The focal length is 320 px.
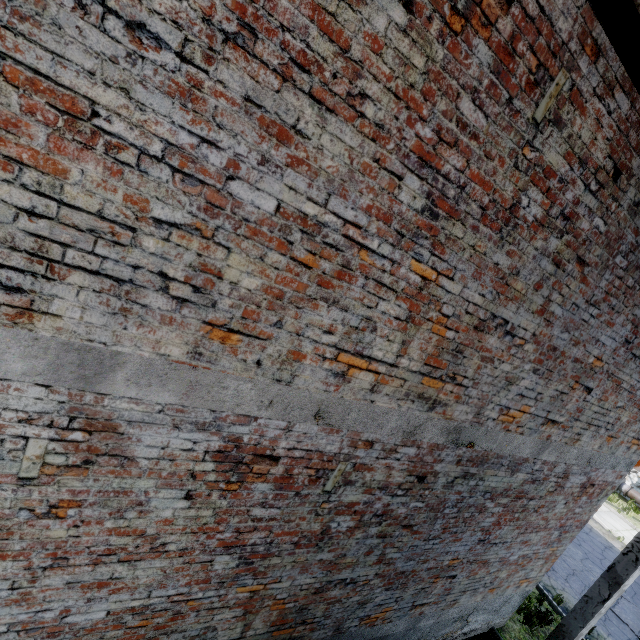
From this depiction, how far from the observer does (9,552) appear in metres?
2.11

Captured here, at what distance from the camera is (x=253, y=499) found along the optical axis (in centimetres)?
275

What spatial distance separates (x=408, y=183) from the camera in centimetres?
214

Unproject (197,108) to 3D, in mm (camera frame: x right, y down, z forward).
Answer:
(-600, -1037, 1568)

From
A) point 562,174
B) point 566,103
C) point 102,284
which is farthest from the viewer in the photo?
point 562,174

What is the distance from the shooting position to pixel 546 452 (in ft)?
14.8

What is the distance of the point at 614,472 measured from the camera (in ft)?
19.3

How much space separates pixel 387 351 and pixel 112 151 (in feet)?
7.18

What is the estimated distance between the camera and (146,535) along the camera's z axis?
2.47 metres

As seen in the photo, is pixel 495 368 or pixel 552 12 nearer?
pixel 552 12

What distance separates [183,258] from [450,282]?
2008mm

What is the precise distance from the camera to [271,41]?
157 centimetres

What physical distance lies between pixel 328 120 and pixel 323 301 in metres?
1.09

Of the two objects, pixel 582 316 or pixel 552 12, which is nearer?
pixel 552 12

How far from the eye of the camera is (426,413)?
3166mm

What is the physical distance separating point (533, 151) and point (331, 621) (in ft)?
18.4

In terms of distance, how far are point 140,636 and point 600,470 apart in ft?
23.1

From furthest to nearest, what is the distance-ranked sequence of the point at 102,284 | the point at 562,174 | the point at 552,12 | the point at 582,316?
the point at 582,316 > the point at 562,174 > the point at 552,12 > the point at 102,284

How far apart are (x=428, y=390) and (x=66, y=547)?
307cm

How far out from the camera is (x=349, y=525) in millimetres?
3424

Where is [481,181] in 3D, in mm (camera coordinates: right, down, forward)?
(1184, -1015, 2346)

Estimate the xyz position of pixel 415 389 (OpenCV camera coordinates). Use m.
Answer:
(0.89, 0.64, 2.97)

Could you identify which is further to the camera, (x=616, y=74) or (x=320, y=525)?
(x=320, y=525)
